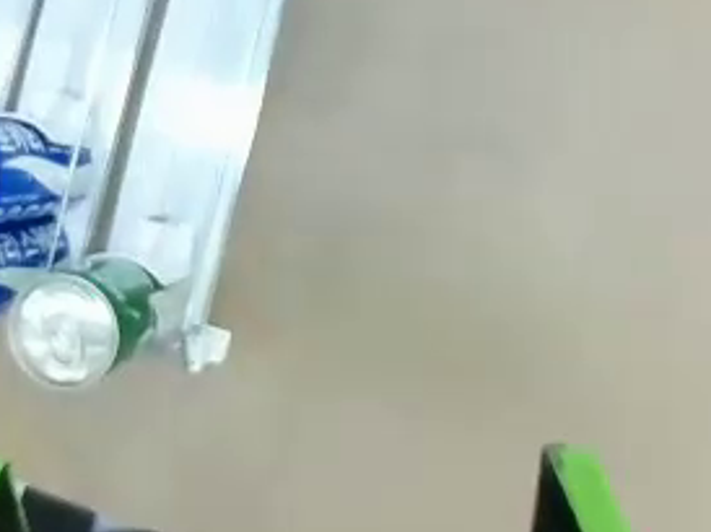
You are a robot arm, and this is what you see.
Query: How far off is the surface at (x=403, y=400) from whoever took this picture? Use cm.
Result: Estimated at 53.3 centimetres.
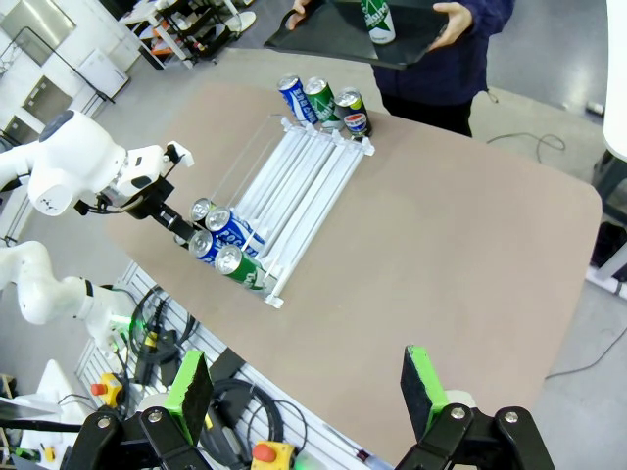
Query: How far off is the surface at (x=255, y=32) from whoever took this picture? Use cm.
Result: Estimated at 282.1 centimetres.
